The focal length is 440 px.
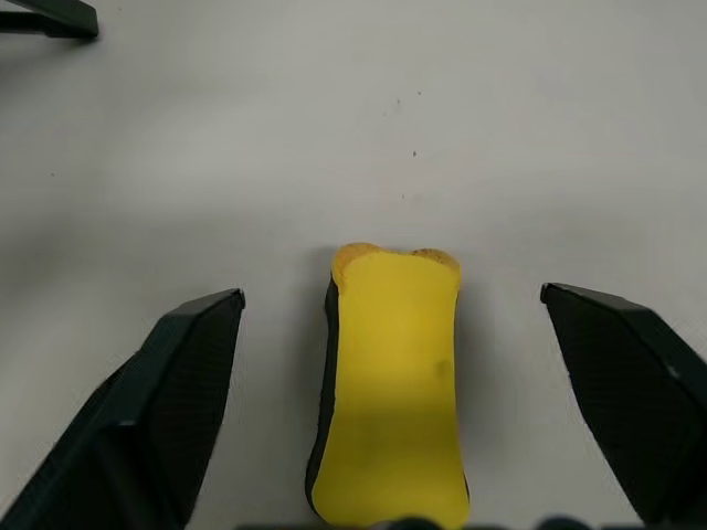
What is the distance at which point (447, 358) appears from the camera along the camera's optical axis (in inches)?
4.50

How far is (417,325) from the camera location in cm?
11.6

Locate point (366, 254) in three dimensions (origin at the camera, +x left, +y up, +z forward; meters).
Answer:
(-0.005, 0.003, 0.125)

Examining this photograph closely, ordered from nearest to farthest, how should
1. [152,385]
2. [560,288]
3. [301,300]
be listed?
[152,385] < [560,288] < [301,300]

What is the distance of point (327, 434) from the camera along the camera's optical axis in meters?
0.107

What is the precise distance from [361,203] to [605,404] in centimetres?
10.0

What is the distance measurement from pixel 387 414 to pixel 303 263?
0.058 meters

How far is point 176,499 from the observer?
0.067 metres

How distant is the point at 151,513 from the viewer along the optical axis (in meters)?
0.064

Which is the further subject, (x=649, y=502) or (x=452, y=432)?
(x=452, y=432)

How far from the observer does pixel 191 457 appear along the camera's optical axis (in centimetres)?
7.2

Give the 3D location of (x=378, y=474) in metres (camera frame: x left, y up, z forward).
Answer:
(-0.007, -0.049, 0.101)

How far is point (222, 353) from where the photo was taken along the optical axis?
0.289ft

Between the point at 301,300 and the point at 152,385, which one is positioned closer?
the point at 152,385

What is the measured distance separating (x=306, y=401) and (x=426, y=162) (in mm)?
99

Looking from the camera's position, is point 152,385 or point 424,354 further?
point 424,354

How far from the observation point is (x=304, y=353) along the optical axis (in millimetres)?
130

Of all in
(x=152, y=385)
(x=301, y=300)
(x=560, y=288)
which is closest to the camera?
(x=152, y=385)

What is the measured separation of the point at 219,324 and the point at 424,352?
0.176 ft

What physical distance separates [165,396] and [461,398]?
0.287 feet

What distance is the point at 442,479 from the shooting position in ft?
0.334

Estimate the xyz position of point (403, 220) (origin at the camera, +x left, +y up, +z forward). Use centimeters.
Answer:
(-2.0, 1.6, 15.4)

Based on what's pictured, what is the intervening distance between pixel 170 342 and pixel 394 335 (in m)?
0.060
